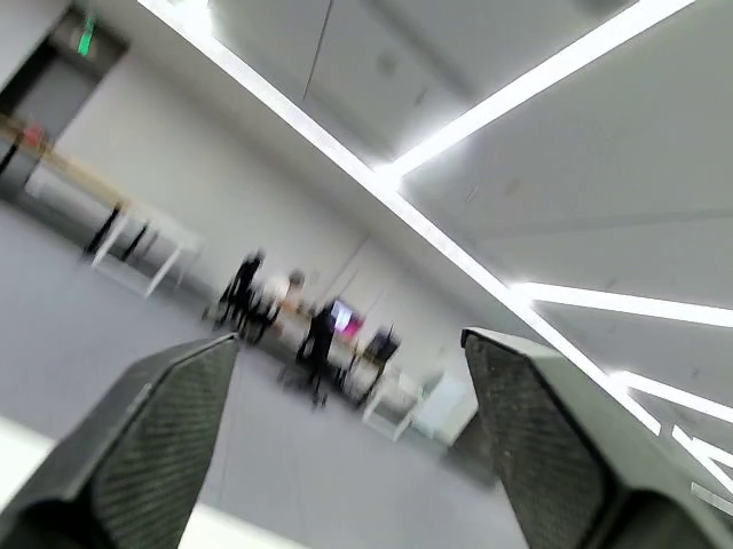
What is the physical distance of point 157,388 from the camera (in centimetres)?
6.7

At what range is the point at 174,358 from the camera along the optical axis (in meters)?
0.074

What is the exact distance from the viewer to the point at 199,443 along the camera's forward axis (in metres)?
0.081

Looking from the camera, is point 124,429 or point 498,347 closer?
point 124,429

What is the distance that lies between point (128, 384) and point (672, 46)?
2325 mm

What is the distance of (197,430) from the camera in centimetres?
8.0

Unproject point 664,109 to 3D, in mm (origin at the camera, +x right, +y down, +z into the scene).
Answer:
(1535, -988, 1736)

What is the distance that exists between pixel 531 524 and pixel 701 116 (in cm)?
247.8

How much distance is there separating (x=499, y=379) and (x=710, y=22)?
221.1 cm

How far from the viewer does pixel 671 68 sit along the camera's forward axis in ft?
5.147

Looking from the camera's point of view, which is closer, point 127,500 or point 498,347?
point 127,500

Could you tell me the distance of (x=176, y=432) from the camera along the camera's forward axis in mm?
72

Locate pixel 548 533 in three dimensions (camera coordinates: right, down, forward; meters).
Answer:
(0.033, 0.040, 0.060)

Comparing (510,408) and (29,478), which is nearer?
(29,478)

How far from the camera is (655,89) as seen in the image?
5.525ft

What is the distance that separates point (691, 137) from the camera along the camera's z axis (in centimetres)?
177.3

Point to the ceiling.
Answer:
(515, 150)
